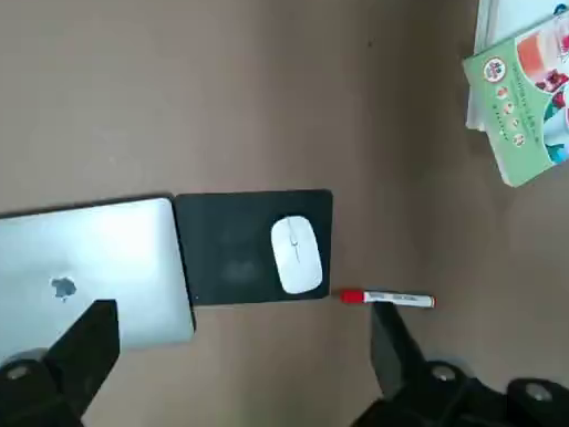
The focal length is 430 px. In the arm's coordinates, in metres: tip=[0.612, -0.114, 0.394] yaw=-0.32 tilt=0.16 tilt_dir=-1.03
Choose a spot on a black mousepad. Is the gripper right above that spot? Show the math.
Black mousepad: pixel (223, 227)
Going straight down, the gripper lands at: (230, 136)
Error right in the image ≈ -0.014 m
Error up in the image ≈ -0.120 m
Image right, in the arm's axes = (cos(yaw), sin(yaw)) = (cos(-0.32), sin(-0.32)) = (0.949, -0.315)
Image up, in the arm's axes = (-sin(yaw), cos(yaw)) = (0.315, 0.949)
Move = error right × image right + error up × image up = -0.014 × (0.949, -0.315) + (-0.120) × (0.315, 0.949) = (-0.051, -0.109) m
Target = tip + move = (0.612, -0.114) + (-0.051, -0.109) = (0.561, -0.223) m
Length of the move = √((-0.051)² + (-0.109)²) = 0.120 m
Lined up (within 0.02 m)? 0.120 ≥ 0.02, so no
